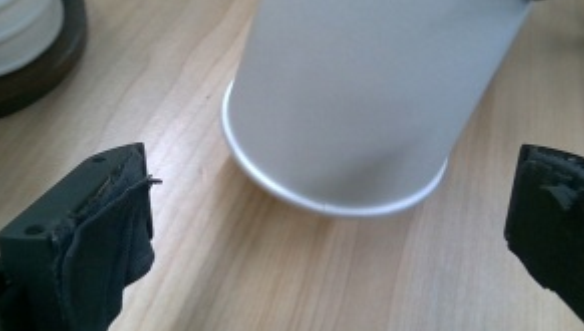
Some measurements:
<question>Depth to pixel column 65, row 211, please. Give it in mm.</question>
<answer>66 mm</answer>
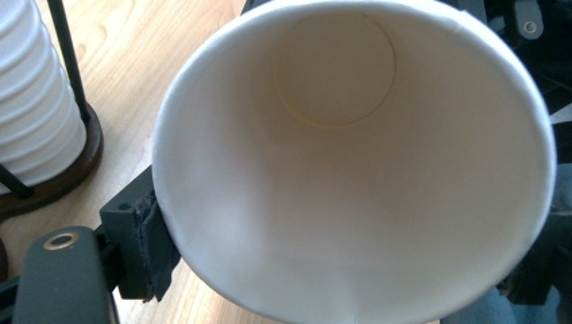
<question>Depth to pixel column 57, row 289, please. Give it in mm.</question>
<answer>46 mm</answer>
